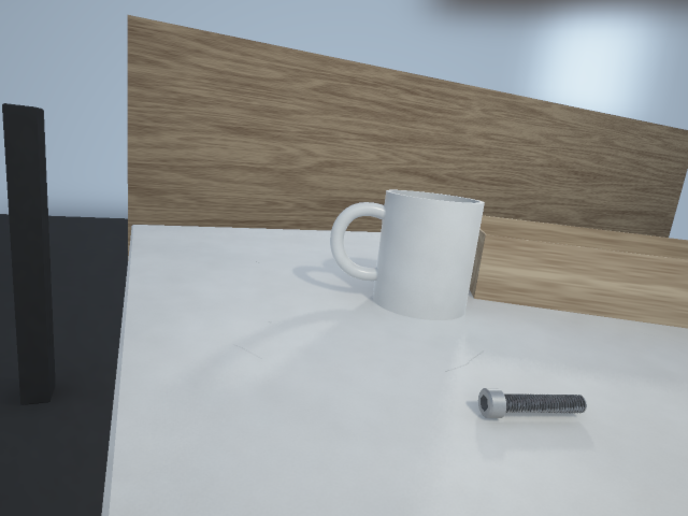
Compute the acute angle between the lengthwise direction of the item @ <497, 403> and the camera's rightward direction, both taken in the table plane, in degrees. Approx. 9 deg
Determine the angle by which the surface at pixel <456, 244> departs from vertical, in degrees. Approx. 0 deg
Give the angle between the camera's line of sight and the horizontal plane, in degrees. Approx. 13 deg
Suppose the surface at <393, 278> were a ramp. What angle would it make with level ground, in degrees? Approx. 90 deg
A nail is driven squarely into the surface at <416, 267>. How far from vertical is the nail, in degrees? Approx. 90 deg
